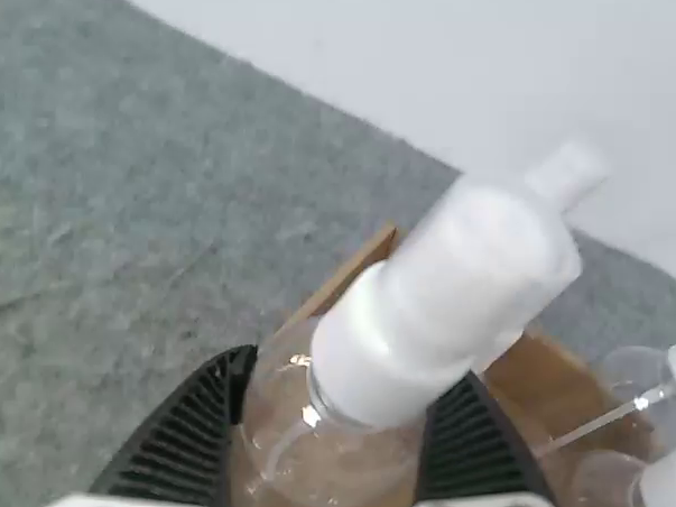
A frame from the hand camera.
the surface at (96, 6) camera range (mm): 445
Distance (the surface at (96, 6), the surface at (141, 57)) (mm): 74
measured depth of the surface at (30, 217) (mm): 312
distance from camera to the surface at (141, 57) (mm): 422
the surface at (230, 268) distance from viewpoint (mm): 330
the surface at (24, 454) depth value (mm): 238
